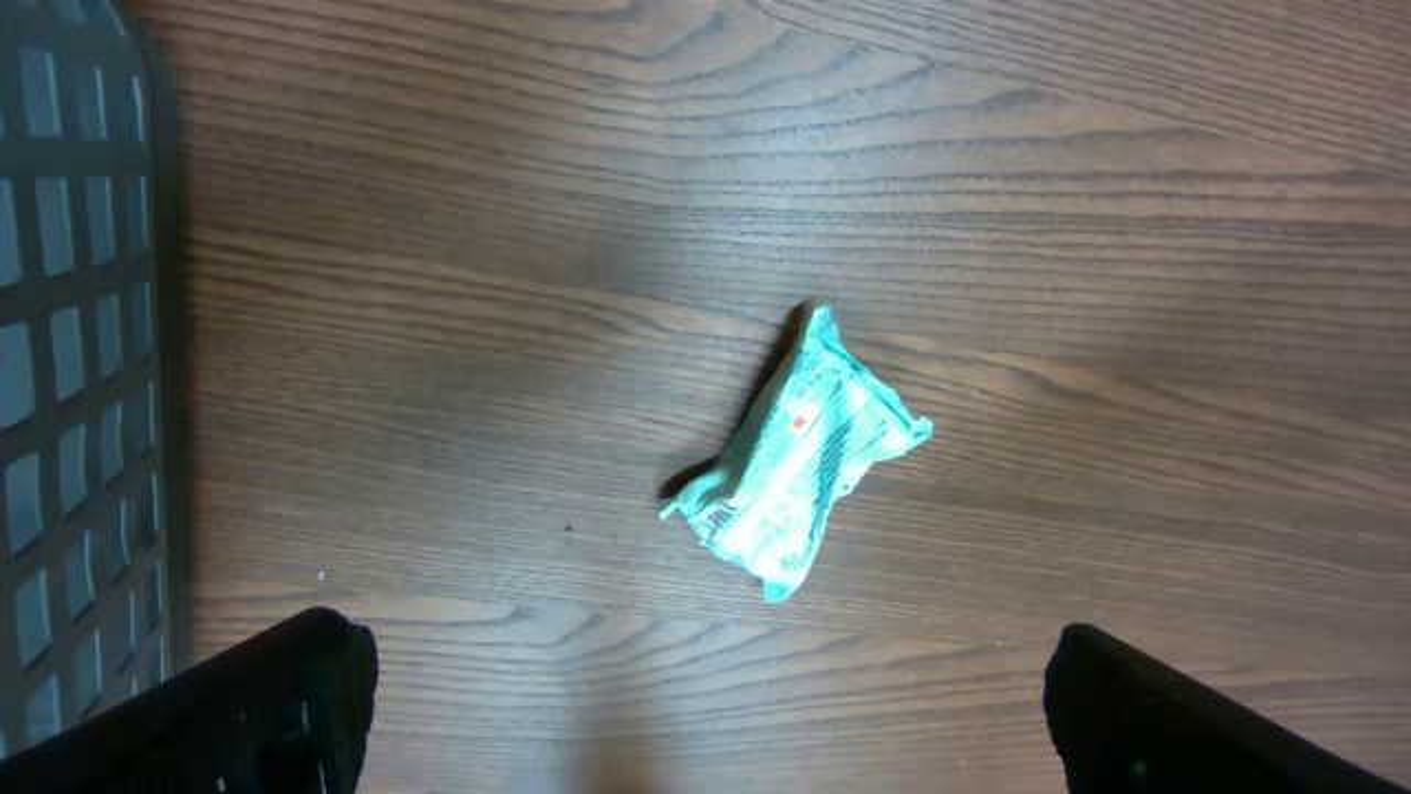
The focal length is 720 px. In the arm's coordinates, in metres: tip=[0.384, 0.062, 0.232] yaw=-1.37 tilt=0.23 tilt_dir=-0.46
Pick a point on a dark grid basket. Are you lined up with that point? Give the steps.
Dark grid basket: pixel (95, 640)
Spot straight below the gripper: (630, 331)
Error right in the image ≈ -0.183 m
Error up in the image ≈ -0.085 m
Image right, in the arm's axes = (cos(yaw), sin(yaw)) = (cos(-1.37), sin(-1.37)) = (0.199, -0.980)
Image up, in the arm's axes = (-sin(yaw), cos(yaw)) = (0.980, 0.199)
Move = error right · image right + error up · image up = -0.183 · (0.199, -0.980) + (-0.085) · (0.980, 0.199) = (-0.120, 0.162) m
Target = tip + move = (0.384, 0.062) + (-0.120, 0.162) = (0.264, 0.224) m
Distance to move = √((-0.120)² + 0.162²) = 0.202 m
Lined up (within 0.02 m)? 0.202 ≥ 0.02, so no
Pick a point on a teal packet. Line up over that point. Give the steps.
Teal packet: pixel (830, 422)
Spot straight below the gripper: (630, 331)
Error right in the image ≈ 0.085 m
Error up in the image ≈ -0.036 m
Image right, in the arm's axes = (cos(yaw), sin(yaw)) = (cos(-1.37), sin(-1.37)) = (0.199, -0.980)
Image up, in the arm's axes = (-sin(yaw), cos(yaw)) = (0.980, 0.199)
Move = error right · image right + error up · image up = 0.085 · (0.199, -0.980) + (-0.036) · (0.980, 0.199) = (-0.018, -0.090) m
Target = tip + move = (0.384, 0.062) + (-0.018, -0.090) = (0.366, -0.028) m
Distance to move = √((-0.018)² + (-0.090)²) = 0.092 m
Already lined up (within 0.02 m)? 0.092 ≥ 0.02, so no
